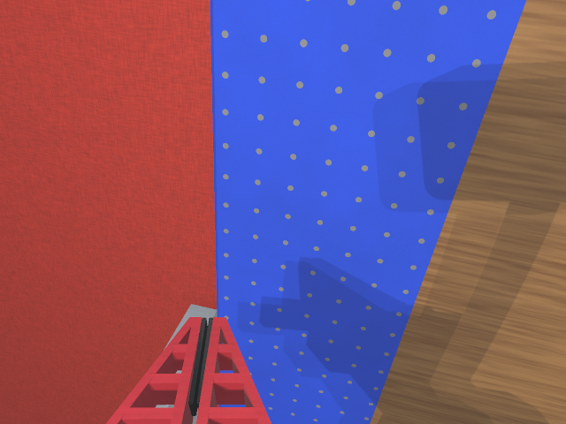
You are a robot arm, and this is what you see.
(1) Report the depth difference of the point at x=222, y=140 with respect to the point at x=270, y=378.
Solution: -7.9 cm
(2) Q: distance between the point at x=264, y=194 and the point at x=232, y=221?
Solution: 2.5 cm
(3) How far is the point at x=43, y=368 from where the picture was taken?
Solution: 218.0 cm
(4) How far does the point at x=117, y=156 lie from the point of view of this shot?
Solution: 136.6 cm
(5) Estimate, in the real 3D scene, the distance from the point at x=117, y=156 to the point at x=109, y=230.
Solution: 32.8 cm
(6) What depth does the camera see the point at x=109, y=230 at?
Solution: 154.7 cm
